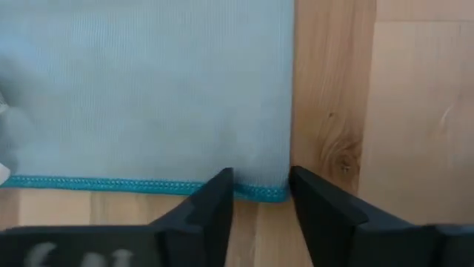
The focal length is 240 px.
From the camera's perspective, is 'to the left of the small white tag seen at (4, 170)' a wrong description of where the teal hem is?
yes

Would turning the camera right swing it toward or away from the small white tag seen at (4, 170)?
away from

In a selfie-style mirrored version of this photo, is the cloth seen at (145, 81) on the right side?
yes

